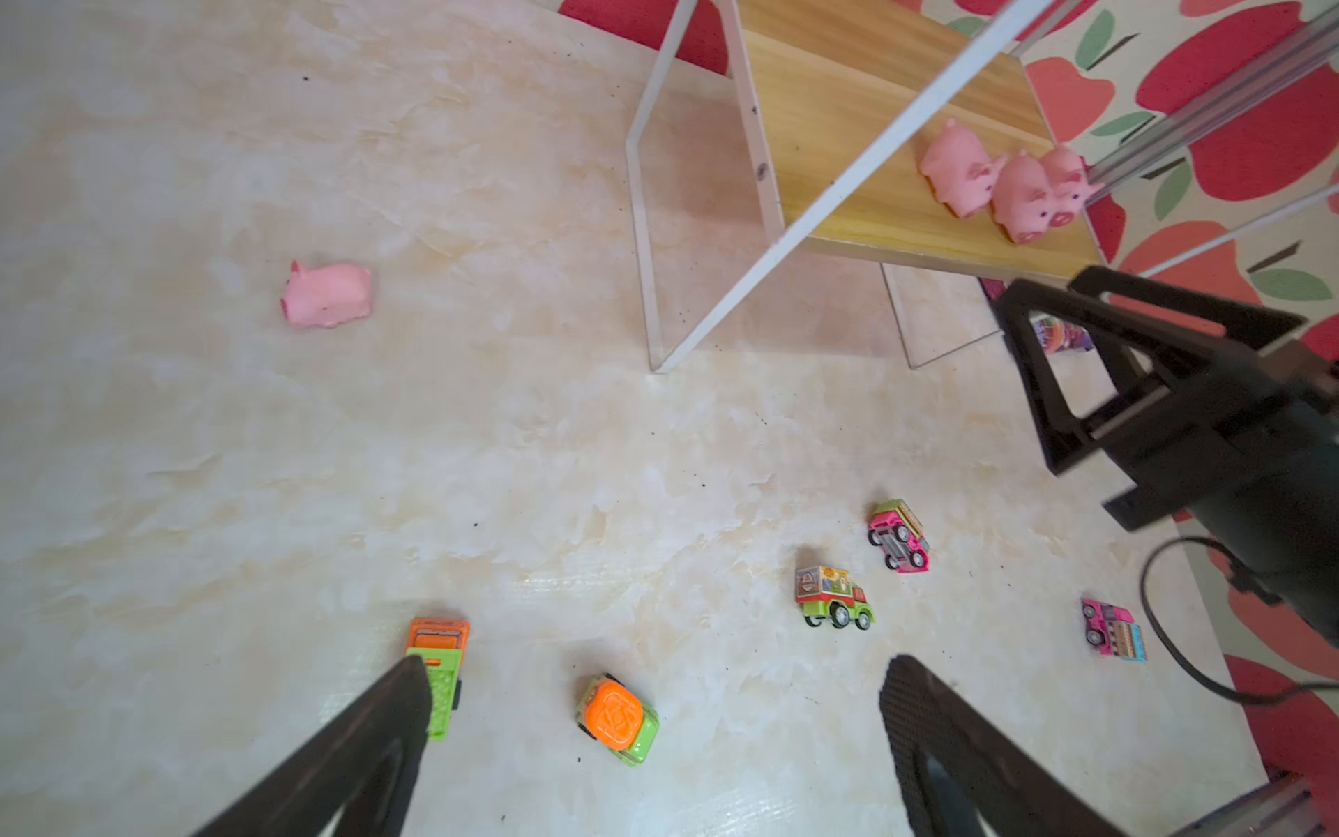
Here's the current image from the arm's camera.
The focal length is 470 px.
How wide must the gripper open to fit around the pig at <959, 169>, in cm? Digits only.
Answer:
4.1
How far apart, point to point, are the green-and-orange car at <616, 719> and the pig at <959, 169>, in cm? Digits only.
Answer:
33.8
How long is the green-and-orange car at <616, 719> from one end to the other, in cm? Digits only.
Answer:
4.5
